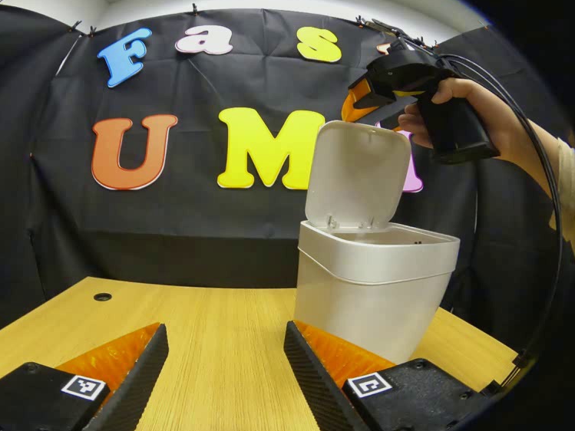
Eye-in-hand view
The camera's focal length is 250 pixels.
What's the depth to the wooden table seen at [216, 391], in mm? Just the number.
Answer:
249
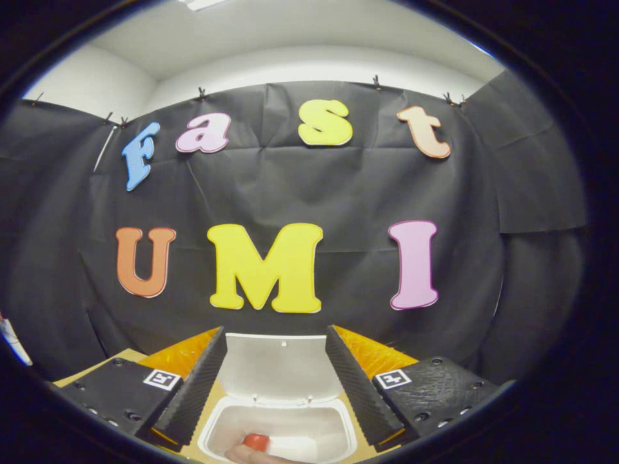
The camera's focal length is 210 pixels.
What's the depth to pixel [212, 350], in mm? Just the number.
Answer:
99
